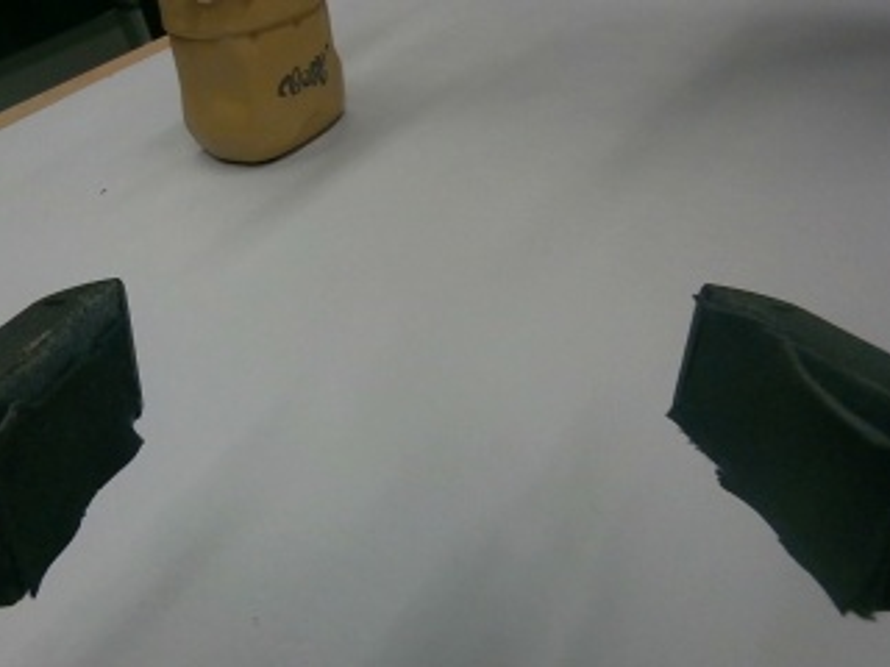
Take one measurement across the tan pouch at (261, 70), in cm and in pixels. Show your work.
True span ≈ 7.7 cm
Edges: (181, 88), (336, 54)
Span in the image = √((336 − 181)² + (88 − 54)²) = 159 px
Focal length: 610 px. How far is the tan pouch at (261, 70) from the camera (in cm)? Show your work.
Depth = focal length × true span / span in the image = 610 × 7.7 / 159 = 29.5 cm
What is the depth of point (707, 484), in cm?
14.6
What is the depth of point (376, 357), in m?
0.194
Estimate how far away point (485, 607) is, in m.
0.133
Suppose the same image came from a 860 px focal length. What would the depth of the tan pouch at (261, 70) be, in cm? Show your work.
Depth = focal length × true span / span in the image = 860 × 7.7 / 159 = 41.6 cm
